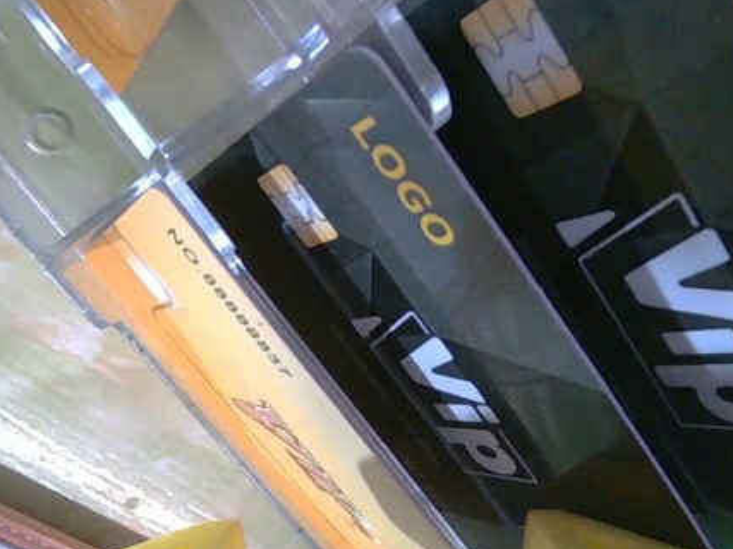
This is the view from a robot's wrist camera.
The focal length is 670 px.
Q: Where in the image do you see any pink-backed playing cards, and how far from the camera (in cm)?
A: I'd need a view that shows the pink-backed playing cards, and this one doesn't.
